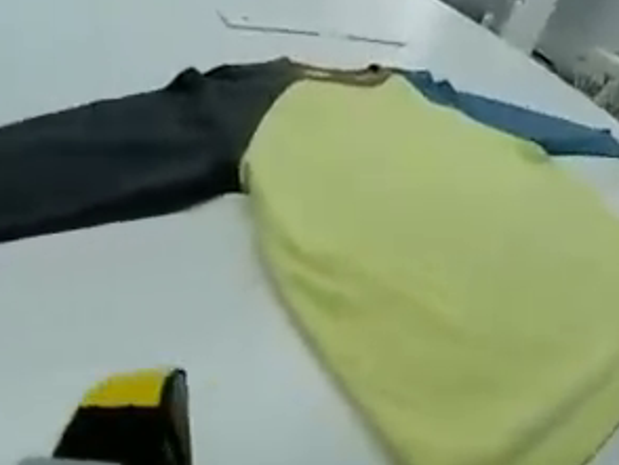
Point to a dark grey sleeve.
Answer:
[45, 169]

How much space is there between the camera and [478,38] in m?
0.854

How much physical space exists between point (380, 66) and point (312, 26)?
0.507 feet

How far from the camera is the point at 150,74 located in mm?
372

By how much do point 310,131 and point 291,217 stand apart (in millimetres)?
109

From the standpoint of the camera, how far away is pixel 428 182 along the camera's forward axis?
346mm

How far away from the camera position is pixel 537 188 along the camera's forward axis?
1.279ft

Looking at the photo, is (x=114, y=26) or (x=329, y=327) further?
(x=114, y=26)

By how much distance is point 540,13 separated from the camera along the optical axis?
3.812 metres

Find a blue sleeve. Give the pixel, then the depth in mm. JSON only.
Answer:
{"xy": [518, 123], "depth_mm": 509}

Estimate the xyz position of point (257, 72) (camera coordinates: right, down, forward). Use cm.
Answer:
(-5.5, -14.9, 40.5)

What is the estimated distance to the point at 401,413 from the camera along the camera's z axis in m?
0.194

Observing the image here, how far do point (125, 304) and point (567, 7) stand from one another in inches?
220.61

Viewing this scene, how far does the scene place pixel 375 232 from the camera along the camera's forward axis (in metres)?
0.284

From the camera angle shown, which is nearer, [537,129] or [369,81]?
[369,81]

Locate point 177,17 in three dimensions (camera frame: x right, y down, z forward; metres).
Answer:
(-0.179, -0.252, 0.491)

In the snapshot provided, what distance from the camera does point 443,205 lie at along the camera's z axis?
0.328 metres

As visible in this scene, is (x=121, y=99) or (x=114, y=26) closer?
(x=121, y=99)

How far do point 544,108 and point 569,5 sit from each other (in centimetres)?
495.5
